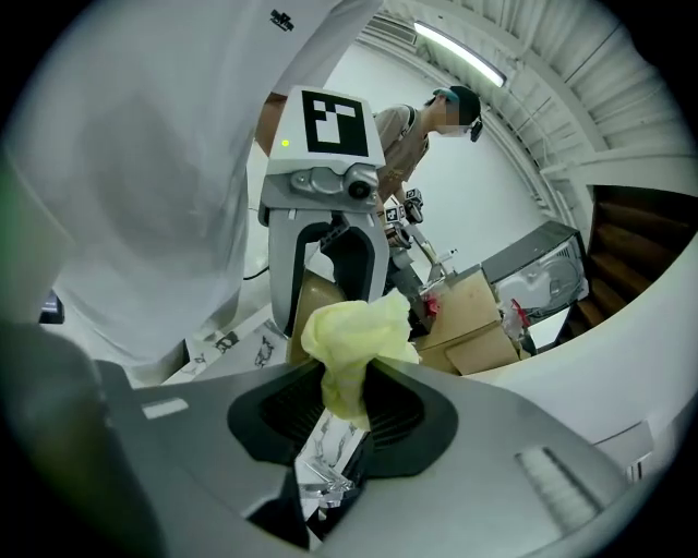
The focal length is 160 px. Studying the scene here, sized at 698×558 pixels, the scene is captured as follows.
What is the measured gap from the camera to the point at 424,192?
2.371 m

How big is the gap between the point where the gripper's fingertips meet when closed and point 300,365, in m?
0.028

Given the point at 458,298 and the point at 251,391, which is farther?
the point at 458,298

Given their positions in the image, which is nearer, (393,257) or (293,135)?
(293,135)

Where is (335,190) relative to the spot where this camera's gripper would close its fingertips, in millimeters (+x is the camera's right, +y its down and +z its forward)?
(-2, -116, 6)

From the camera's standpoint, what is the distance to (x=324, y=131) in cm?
9.4

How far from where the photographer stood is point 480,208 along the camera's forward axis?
1966mm

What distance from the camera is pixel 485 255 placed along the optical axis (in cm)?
211.4

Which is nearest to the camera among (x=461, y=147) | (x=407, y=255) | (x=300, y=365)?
(x=300, y=365)

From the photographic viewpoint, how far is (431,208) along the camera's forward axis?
94.09 inches

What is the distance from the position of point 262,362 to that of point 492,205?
3063mm

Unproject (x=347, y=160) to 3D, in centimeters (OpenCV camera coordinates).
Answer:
(0.0, -8.1, 10.3)

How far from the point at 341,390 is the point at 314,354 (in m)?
0.030

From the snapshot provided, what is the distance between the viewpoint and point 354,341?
0.316 ft

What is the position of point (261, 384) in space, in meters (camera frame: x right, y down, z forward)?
(-0.038, 0.048, 0.060)

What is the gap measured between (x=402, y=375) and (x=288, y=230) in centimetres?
11.5

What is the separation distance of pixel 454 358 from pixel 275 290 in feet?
2.610

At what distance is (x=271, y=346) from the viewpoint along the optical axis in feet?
1.462

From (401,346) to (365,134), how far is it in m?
0.158

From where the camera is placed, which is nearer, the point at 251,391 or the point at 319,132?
the point at 251,391

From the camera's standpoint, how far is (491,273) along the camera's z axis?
1.146m

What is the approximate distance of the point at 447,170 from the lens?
6.748 ft

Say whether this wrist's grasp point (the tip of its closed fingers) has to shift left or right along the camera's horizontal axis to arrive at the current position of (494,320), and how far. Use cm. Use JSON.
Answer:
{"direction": "right", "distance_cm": 57.7}

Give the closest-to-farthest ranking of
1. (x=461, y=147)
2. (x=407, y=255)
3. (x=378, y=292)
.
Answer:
(x=378, y=292), (x=407, y=255), (x=461, y=147)

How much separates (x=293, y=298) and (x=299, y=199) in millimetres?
71

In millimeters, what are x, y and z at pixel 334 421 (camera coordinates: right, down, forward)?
(-38, 417, 379)

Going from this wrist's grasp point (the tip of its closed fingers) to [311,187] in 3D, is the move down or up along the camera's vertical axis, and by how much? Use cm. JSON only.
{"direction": "up", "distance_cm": 11.5}
